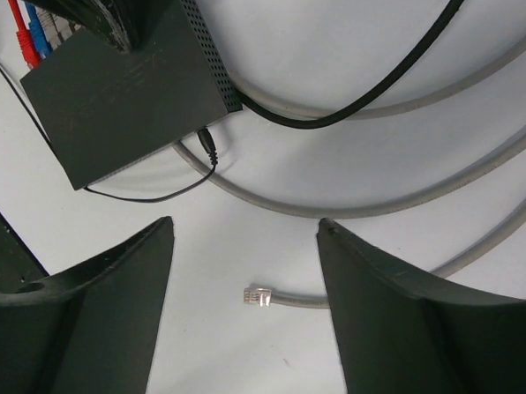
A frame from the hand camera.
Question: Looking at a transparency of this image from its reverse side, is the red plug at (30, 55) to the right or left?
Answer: Right

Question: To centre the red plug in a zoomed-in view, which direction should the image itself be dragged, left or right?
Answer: Right

